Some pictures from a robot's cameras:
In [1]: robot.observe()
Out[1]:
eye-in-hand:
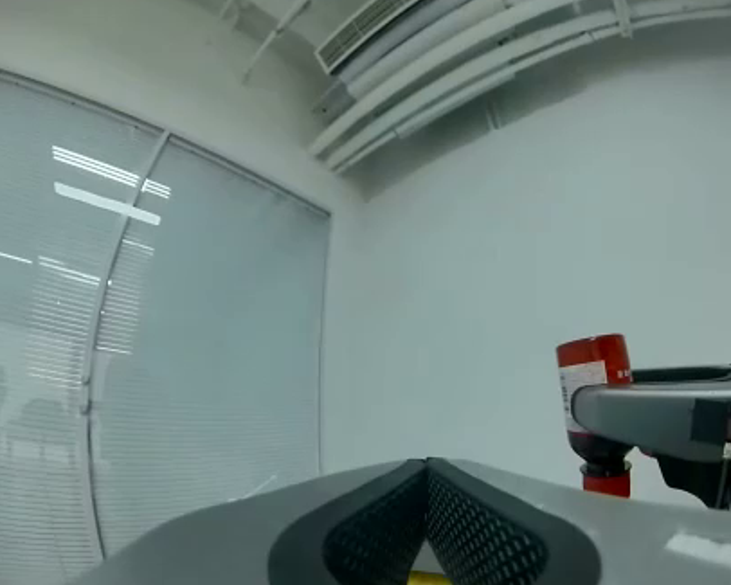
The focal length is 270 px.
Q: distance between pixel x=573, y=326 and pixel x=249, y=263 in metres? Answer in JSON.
{"result_m": 1.616}
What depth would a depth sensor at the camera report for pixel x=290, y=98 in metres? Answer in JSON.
{"result_m": 1.993}
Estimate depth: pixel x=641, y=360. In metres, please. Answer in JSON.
{"result_m": 0.631}
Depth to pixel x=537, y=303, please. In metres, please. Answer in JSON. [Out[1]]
{"result_m": 1.008}
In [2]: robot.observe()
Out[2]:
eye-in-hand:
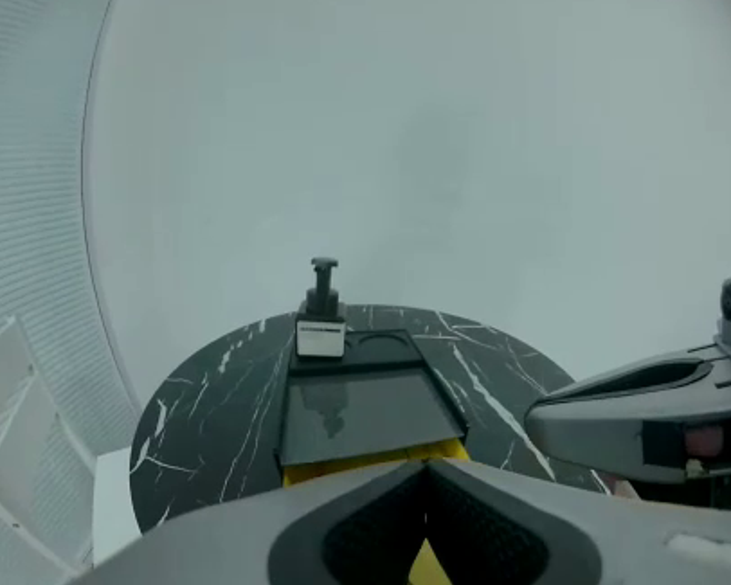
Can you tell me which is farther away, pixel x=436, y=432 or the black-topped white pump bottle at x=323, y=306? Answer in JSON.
{"result": "black-topped white pump bottle at x=323, y=306"}
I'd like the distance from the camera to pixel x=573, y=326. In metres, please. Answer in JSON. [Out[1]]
{"result_m": 0.867}
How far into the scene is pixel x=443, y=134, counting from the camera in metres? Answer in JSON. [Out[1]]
{"result_m": 1.855}
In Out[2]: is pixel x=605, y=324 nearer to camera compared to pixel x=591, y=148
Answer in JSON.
{"result": false}
